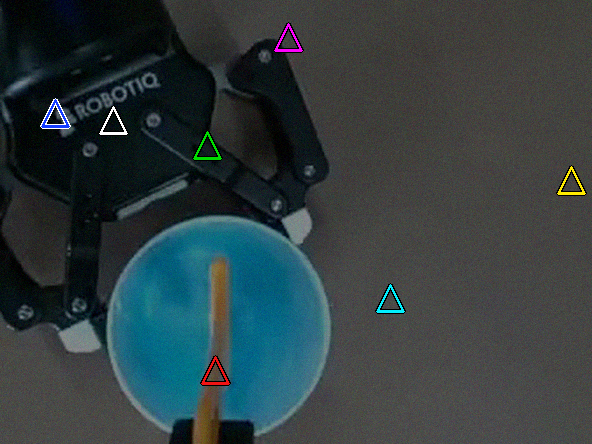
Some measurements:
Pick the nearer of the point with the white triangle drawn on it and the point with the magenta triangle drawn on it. the point with the white triangle drawn on it
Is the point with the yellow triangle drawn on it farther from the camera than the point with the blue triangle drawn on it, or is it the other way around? the point with the yellow triangle drawn on it
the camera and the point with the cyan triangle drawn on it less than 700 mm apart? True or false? true
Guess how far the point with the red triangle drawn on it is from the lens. around 148 mm
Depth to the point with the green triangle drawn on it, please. around 256 mm
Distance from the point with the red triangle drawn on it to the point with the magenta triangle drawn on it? around 207 mm
